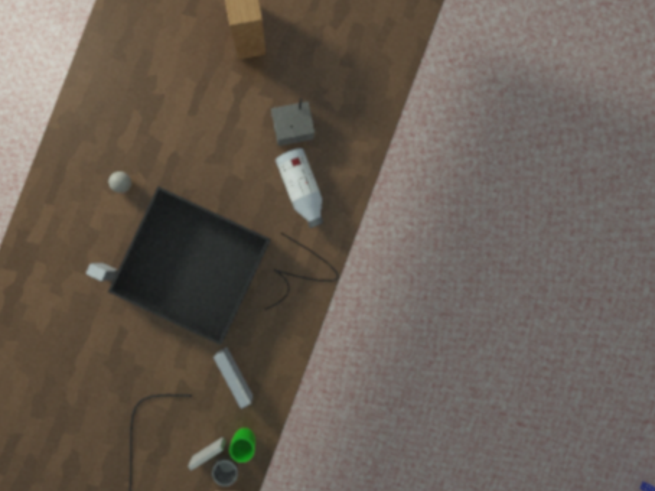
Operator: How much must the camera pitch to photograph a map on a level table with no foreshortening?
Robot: about 5 deg
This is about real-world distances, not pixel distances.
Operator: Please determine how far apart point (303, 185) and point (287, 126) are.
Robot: about 12.3 cm
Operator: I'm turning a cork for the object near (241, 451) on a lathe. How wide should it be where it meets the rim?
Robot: about 4.2 cm
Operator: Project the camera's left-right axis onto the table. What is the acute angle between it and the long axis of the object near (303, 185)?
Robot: about 69 deg
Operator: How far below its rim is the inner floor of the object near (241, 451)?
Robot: about 4.6 cm
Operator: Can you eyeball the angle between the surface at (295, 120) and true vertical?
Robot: about 89 deg
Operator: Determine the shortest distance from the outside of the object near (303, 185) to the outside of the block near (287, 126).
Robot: about 2.4 cm
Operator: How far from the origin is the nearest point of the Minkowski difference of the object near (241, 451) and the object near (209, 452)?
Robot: about 1.6 cm
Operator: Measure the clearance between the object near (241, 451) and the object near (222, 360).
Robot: about 5.4 cm
